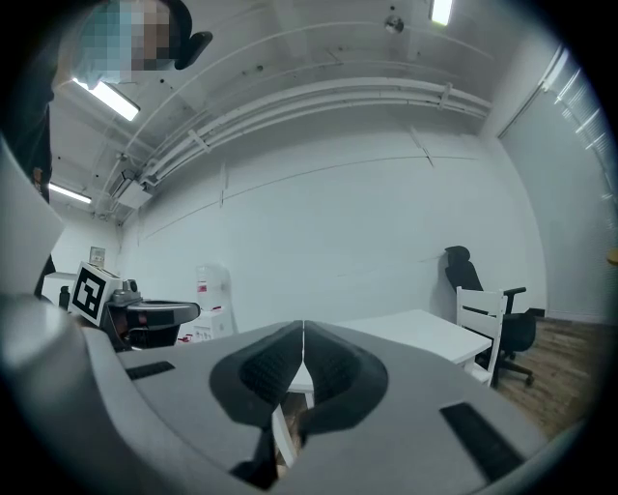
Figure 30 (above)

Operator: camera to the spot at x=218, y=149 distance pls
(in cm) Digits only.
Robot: 184.7
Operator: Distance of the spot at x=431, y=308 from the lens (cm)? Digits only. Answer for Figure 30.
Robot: 97.4
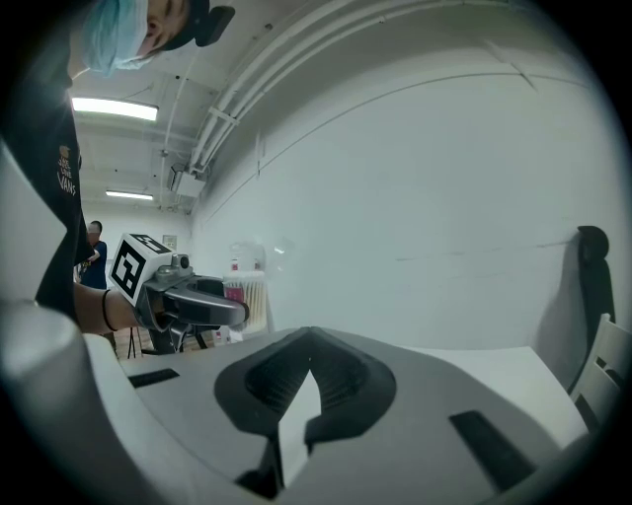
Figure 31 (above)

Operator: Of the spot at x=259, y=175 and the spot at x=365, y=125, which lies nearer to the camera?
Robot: spot at x=365, y=125
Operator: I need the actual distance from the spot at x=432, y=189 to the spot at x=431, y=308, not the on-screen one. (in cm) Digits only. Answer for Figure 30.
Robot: 113.3
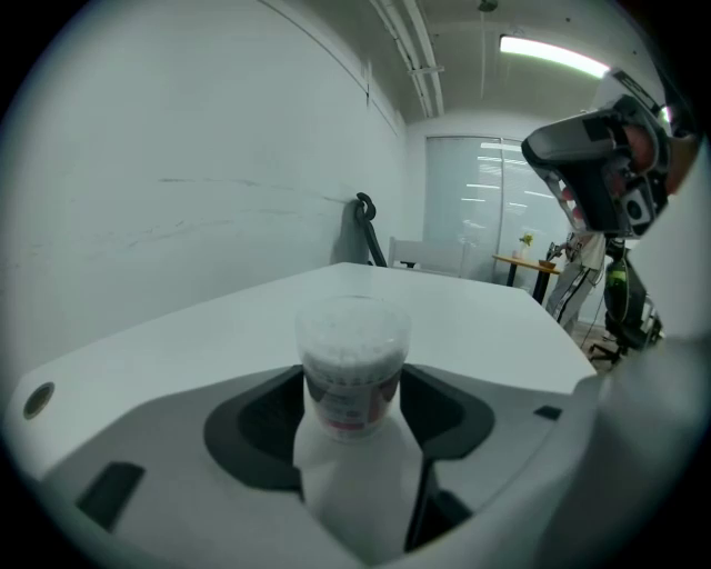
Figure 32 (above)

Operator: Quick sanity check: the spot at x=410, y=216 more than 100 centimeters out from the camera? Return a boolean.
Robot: true
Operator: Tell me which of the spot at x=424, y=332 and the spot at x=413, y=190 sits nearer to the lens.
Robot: spot at x=424, y=332
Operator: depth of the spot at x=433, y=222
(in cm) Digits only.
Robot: 221.6
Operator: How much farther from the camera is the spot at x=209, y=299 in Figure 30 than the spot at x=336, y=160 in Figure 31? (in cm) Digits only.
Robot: 28.3
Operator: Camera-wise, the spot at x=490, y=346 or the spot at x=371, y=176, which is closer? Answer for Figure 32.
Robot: spot at x=490, y=346
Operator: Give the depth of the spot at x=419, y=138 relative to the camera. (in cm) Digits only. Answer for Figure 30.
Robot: 125.3
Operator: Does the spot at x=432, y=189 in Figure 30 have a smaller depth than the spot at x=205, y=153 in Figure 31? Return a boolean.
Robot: true
